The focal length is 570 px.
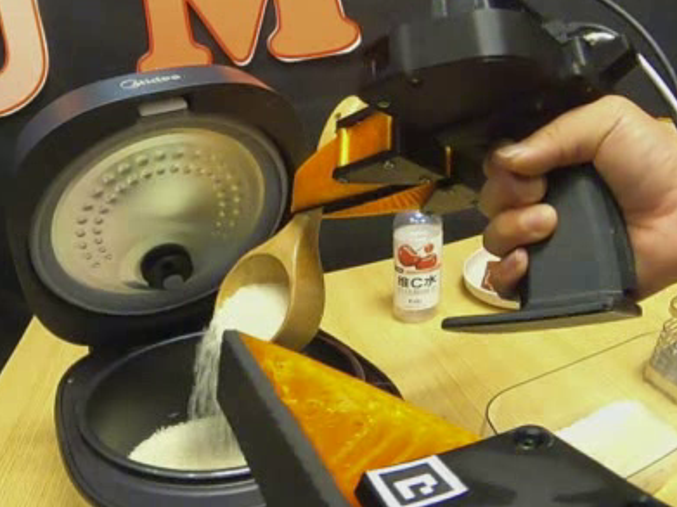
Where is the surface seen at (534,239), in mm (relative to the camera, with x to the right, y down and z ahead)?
(100, -1, 266)

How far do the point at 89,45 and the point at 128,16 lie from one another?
0.264 feet

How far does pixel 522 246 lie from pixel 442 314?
49.2 cm

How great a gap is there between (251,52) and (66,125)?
1.774 ft

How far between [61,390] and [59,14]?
0.632 metres

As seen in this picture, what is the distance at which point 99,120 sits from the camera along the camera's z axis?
29.0 cm

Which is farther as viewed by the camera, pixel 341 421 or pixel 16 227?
pixel 16 227

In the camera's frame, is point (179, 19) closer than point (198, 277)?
No

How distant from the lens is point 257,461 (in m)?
0.128

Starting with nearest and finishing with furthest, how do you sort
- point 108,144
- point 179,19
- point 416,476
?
point 416,476 → point 108,144 → point 179,19

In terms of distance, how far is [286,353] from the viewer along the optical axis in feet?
0.498

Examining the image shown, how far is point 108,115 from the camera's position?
290 mm

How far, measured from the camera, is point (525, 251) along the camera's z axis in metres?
0.271

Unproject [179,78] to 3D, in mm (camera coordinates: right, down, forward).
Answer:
(-94, -120, 309)

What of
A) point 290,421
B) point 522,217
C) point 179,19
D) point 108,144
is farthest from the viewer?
point 179,19

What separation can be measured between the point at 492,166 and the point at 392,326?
1.629 feet

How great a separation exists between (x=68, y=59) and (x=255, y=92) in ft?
1.786

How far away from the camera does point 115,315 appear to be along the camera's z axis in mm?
414

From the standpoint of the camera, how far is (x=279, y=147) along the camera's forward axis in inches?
15.06

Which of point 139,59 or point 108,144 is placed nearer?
point 108,144

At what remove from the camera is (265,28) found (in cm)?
75.2

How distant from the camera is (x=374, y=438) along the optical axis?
0.114 metres

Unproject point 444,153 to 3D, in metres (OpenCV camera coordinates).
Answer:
(0.058, -0.055, 0.288)
